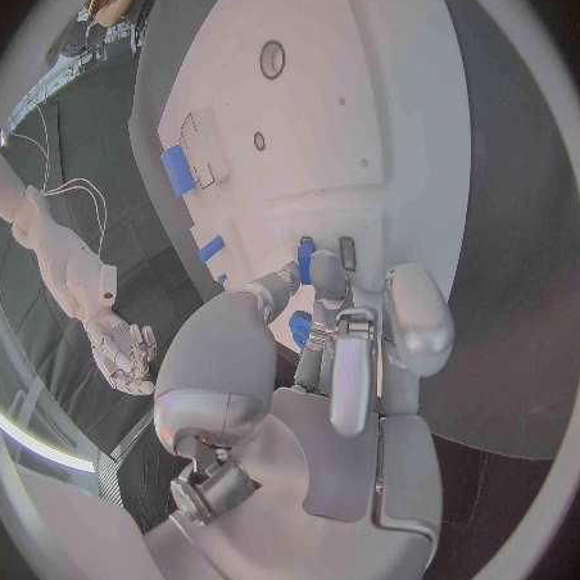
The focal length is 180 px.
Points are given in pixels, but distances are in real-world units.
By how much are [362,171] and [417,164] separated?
3.2 centimetres

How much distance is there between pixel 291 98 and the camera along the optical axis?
0.08 m

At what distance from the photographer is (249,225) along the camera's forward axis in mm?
194

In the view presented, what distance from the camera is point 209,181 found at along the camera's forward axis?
0.16 metres

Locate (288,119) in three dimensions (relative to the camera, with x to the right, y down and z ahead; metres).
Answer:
(-0.001, -0.090, 0.094)

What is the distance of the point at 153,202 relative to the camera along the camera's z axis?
0.47 m

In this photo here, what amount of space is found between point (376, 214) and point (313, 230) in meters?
0.05

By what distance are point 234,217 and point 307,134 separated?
5.52 inches

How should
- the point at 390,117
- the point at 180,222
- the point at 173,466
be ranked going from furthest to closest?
the point at 173,466, the point at 180,222, the point at 390,117

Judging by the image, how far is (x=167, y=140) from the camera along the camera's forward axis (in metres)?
0.21

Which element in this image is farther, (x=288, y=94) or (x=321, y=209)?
(x=321, y=209)

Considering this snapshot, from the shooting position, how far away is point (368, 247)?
0.11 meters

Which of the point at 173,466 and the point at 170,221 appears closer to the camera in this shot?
the point at 170,221

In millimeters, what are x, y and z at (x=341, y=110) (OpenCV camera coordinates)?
(29, -78, 74)

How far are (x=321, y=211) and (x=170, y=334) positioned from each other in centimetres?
135.5

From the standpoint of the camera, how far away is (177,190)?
0.21 metres

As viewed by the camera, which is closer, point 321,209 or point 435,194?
point 435,194

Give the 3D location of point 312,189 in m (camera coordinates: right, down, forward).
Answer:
(0.016, -0.057, 0.114)

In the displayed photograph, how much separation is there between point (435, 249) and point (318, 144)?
89 millimetres

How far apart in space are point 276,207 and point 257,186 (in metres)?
0.02

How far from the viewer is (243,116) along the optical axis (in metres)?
0.11

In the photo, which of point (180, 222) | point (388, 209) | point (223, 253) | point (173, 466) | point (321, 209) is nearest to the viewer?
point (388, 209)

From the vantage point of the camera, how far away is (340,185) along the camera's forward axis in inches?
3.94
